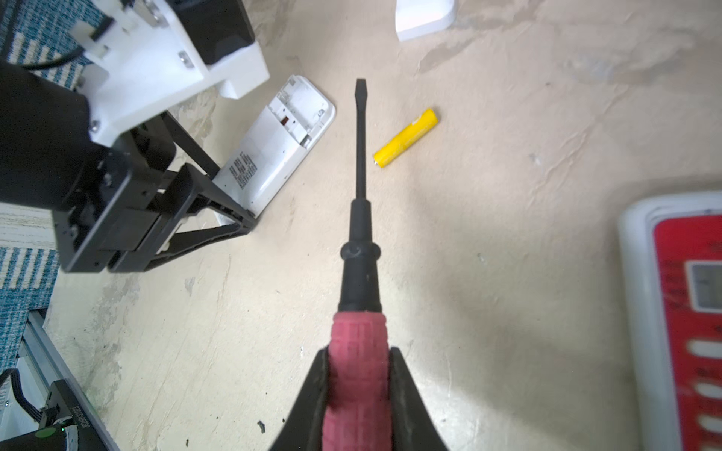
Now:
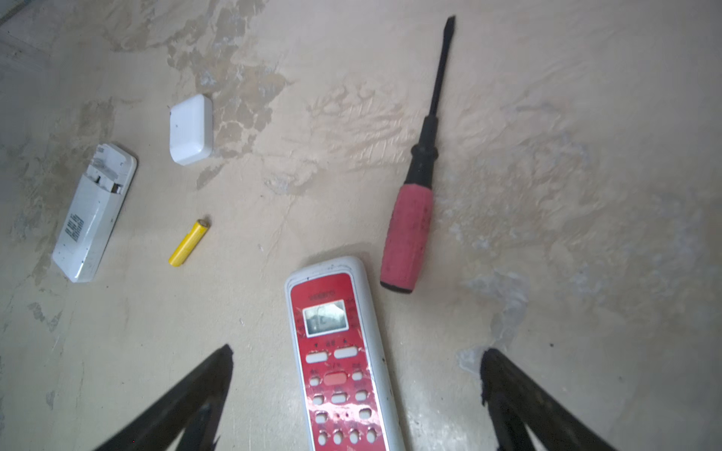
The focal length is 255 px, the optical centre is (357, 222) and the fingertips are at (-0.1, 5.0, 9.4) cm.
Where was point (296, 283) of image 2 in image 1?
[672, 217]
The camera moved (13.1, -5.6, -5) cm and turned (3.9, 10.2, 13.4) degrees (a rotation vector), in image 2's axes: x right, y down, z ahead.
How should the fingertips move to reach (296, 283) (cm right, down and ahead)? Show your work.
Match in image 1: (672, 217)
Lens distortion: small
Without the rotation = (672, 217) rotated by (-3.9, -10.2, -13.4) degrees = (570, 178)
Disparity in x = 570 − 296 = 274 px
Pixels from centre = 570 − 357 = 213 px
Depth = (focal length × move right − pixels from centre × move ahead) ÷ disparity = (255 × 13.1 − 213 × (-5)) ÷ 274 = (3340.5 − (-1065)) ÷ 274 = 4405.5 ÷ 274 = 16.1 cm
Right of the camera ≈ -3.8 cm
Down from the camera ≈ 3.7 cm
From the fingertips = (right, down, depth) − fingertips = (-3.8, 3.7, 16.1) − (-0.1, 5.0, 9.4) = (-3.7, -1.3, 6.7) cm
Is that point where the fingertips would close? no
